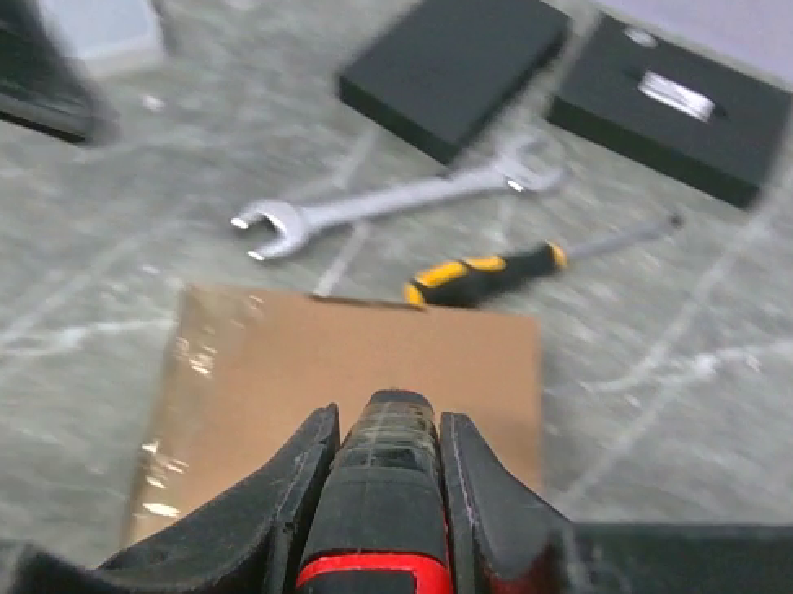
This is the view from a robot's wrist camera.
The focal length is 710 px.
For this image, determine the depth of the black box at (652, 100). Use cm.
50 cm.
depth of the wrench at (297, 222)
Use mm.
450 mm.
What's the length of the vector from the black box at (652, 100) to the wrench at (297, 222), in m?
0.26 m.
